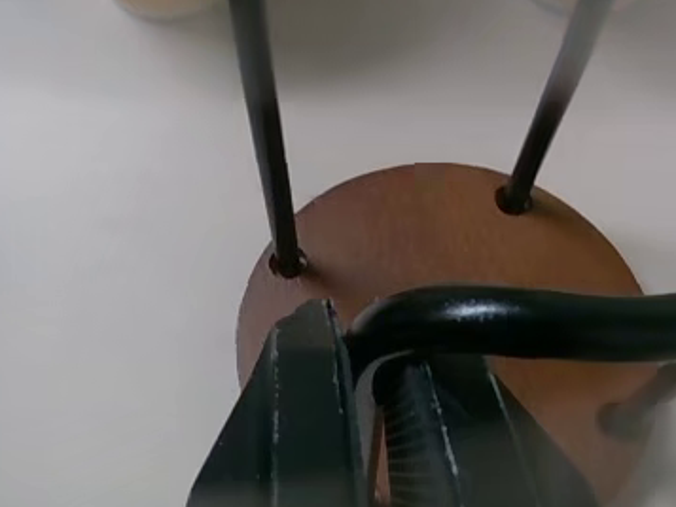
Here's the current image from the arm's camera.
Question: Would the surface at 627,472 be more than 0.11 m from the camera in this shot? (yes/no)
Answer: yes

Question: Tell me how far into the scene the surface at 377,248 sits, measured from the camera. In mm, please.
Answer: about 196 mm

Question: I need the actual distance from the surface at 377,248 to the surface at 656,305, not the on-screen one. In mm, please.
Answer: about 127 mm

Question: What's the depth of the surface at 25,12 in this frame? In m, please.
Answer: about 0.257 m

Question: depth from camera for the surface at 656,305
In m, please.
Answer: about 0.070 m

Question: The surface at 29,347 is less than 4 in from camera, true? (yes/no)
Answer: no

